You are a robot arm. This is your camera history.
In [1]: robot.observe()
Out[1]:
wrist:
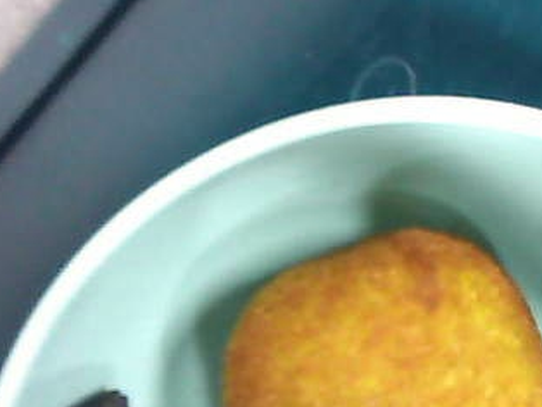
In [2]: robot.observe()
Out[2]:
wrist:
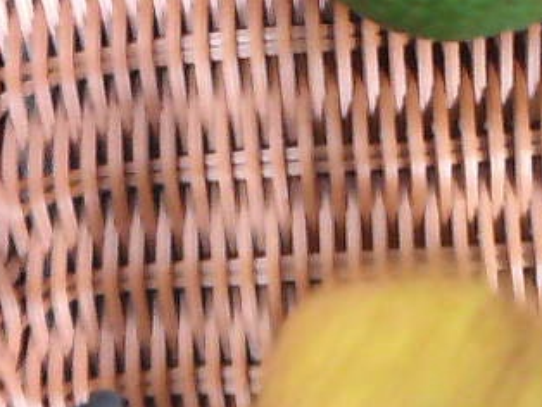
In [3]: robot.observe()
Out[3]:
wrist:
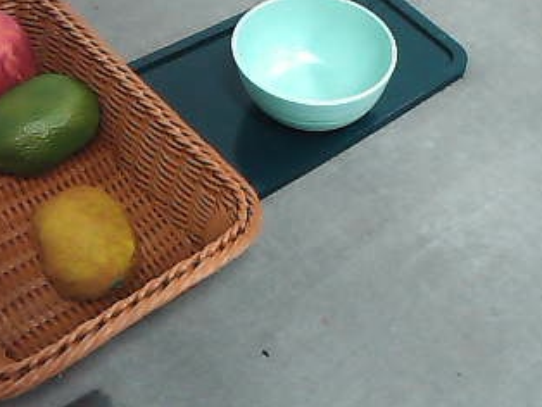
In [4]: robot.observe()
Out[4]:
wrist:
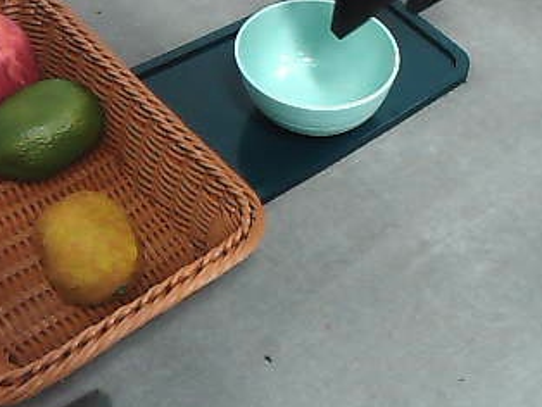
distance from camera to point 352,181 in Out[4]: 22.8 inches
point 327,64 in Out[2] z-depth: 6.3 inches
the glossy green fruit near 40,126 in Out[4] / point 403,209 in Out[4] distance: 9.8 inches
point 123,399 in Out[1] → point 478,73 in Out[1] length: 3.7 inches
